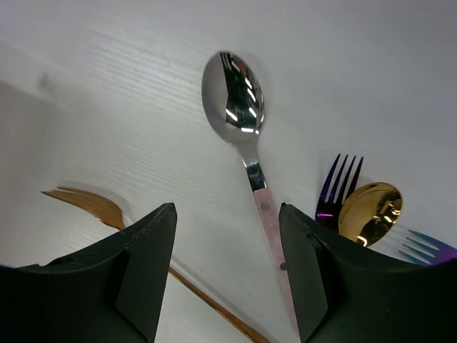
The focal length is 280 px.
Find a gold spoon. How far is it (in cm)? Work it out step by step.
Position in the image: (370, 212)
Edges: (347, 199), (393, 224)
Size in the image = √((393 − 347)² + (224 − 199)²) = 52 px
True size ≈ 3.8 cm
Depth = focal length × true size / size in the image = 280 × 3.8 / 52 = 20.5 cm
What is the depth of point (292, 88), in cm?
20.9
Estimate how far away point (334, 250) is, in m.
0.08
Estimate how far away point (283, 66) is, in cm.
20.9
